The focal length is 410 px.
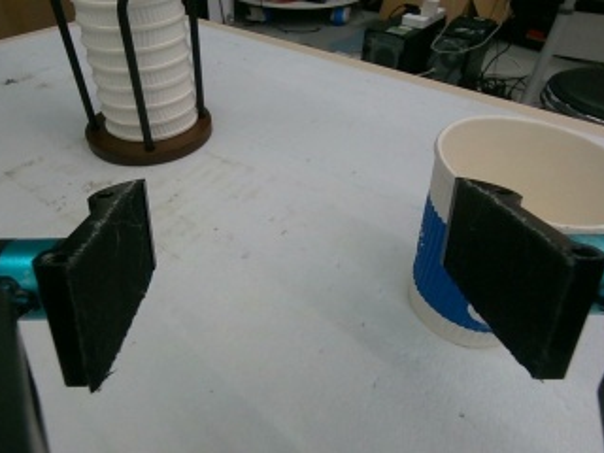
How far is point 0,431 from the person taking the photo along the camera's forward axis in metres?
0.04

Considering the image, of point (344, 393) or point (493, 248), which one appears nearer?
point (493, 248)

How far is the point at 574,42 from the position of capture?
159.2 cm

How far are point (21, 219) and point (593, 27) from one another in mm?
1898

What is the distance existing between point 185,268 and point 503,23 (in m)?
2.91

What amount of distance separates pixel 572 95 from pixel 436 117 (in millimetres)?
786

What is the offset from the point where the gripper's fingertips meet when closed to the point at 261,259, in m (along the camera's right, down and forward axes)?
(-0.024, 0.014, 0.134)

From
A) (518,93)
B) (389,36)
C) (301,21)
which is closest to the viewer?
(389,36)

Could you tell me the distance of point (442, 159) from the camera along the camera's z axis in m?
0.17

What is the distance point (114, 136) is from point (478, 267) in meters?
0.31

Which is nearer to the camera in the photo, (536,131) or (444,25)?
(536,131)

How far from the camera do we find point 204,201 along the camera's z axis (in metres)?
0.29

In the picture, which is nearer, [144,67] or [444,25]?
[144,67]

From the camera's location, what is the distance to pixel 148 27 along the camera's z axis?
268 mm

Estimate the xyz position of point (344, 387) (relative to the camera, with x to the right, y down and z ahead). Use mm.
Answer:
(19, 74, 190)

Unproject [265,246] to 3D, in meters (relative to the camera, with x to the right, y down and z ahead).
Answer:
(-0.023, 0.012, 0.255)

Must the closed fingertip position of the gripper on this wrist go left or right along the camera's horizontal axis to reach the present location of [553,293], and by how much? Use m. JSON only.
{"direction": "right", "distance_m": 0.045}

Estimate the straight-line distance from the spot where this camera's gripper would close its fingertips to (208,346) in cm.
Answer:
11.2

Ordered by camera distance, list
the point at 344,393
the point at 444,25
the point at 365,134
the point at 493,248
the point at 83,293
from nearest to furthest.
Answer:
the point at 83,293 < the point at 493,248 < the point at 344,393 < the point at 365,134 < the point at 444,25

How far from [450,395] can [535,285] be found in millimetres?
131

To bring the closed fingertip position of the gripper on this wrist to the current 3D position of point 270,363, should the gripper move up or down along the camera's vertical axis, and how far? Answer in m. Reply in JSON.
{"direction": "down", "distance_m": 0.059}

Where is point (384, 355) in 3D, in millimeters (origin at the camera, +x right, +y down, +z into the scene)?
(40, 63, 204)

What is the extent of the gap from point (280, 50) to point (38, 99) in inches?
11.34

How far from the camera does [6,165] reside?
30.6 centimetres

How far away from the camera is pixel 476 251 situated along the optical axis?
0.10 meters

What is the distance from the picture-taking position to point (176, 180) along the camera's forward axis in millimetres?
302

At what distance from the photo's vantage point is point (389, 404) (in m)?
0.19
